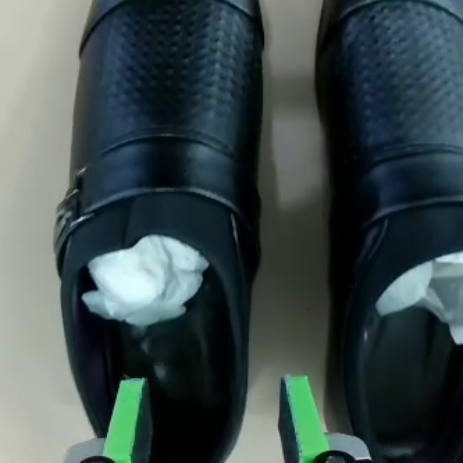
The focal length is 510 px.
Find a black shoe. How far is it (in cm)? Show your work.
Position in the image: (167, 130)
Endpoints: (60, 210), (258, 214)
Span in the image = sqrt((258 - 60)^2 + (214 - 210)^2) = 198 px
Actual span ≈ 7.0 cm
Depth = focal length * actual span / span in the image = 510 * 7.0 / 198 = 18.0 cm
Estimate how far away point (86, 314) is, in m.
0.168
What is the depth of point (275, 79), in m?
0.234
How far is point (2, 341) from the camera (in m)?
0.273
